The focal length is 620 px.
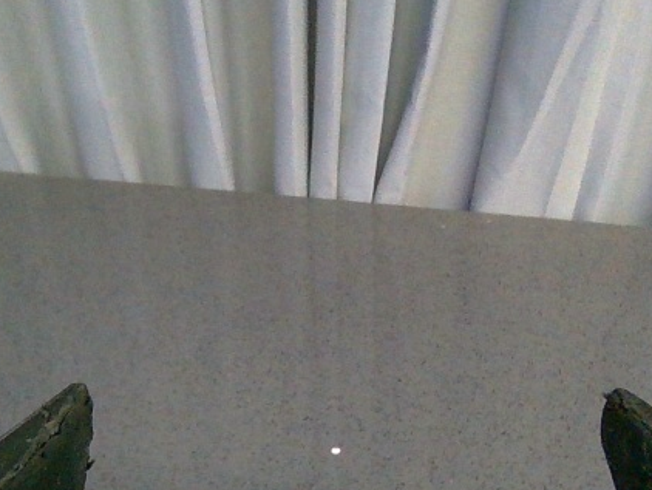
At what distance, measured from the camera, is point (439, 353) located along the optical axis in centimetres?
46.6

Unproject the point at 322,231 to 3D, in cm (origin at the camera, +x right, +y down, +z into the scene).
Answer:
(-0.5, -1.4, 63.6)

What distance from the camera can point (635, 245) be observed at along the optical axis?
0.610m

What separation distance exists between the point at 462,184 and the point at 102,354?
41.0 centimetres

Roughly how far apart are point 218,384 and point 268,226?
0.241 meters

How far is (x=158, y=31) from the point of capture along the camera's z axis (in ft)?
2.131

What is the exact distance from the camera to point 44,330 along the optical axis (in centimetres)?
48.7

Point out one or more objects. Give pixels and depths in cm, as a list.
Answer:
- pleated white curtain (312, 28): 60.4 cm

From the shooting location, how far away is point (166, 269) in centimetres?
56.9

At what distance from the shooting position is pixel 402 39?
1.922 feet

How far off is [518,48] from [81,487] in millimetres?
557

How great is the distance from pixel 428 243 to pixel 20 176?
1.673ft

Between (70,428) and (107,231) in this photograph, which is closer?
(70,428)

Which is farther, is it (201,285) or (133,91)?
(133,91)

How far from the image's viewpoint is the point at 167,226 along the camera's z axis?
644 mm

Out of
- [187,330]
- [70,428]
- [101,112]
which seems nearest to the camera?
[70,428]

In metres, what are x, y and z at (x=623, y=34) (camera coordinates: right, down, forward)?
(0.255, -0.180, 0.543)

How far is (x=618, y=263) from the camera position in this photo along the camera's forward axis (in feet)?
1.896
